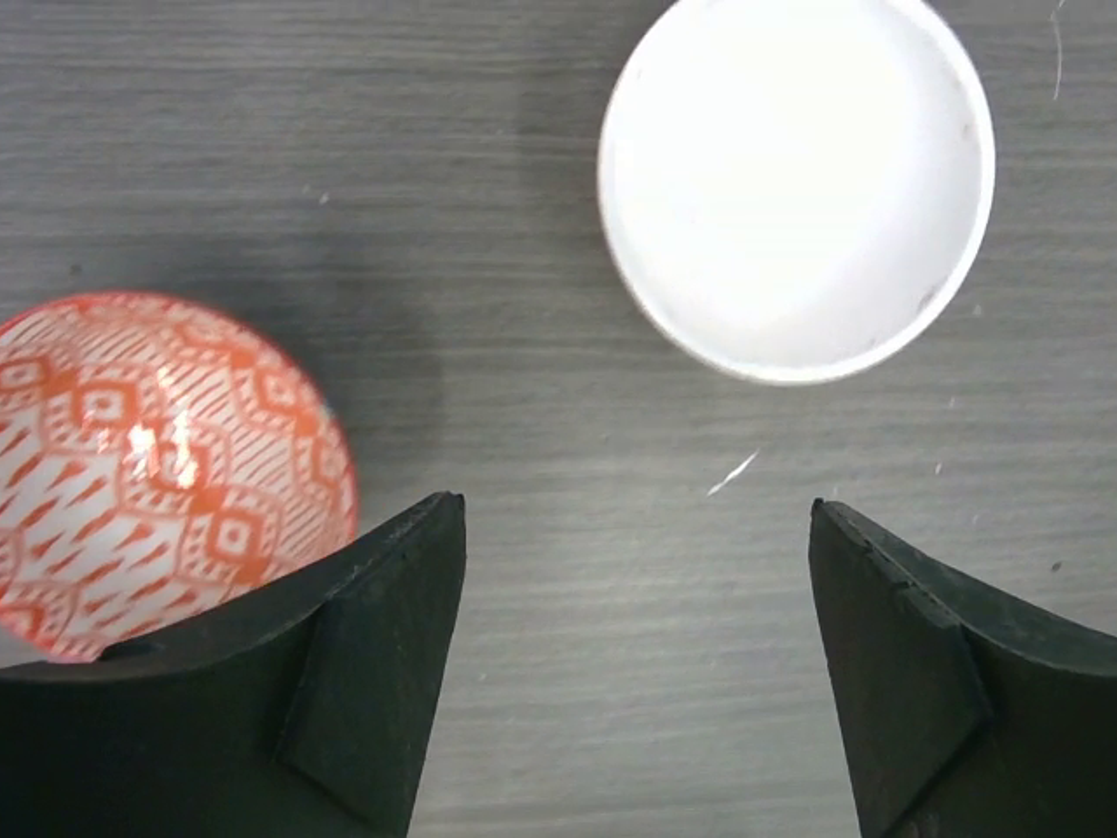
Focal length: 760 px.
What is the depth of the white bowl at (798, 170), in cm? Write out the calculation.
Physical size ≈ 11.4 cm
Opposite edges: (599, 192), (992, 192)
Size in the image = 992 - 599 = 393 px
Distance from the camera = focal length · physical size / size in the image = 760 · 11.4 / 393 = 22.0 cm
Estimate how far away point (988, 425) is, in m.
0.294
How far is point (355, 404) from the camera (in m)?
0.269
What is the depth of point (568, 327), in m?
0.271
